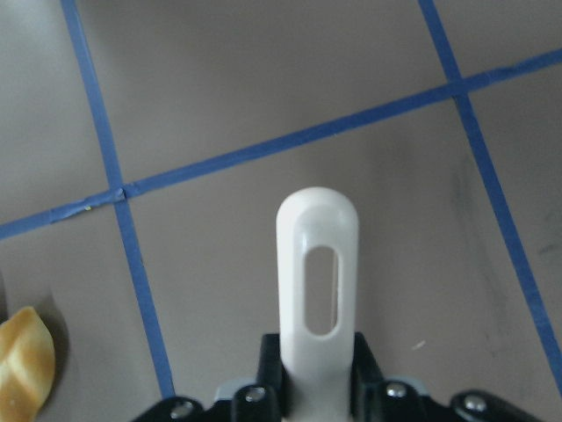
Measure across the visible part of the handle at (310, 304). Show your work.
Physical size: about 2.4 cm
Edge pixels: (279, 304), (355, 304)
Size in pixels = 355 - 279 = 76 px
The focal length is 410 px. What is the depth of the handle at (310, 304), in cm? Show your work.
Distance from the camera = focal length * physical size / size in pixels = 410 * 2.4 / 76 = 12.9 cm
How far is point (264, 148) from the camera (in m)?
0.279
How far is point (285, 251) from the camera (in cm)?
12.8
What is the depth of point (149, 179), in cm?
28.1
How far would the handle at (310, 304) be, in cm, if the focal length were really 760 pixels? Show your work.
Distance from the camera = focal length * physical size / size in pixels = 760 * 2.4 / 76 = 24.0 cm
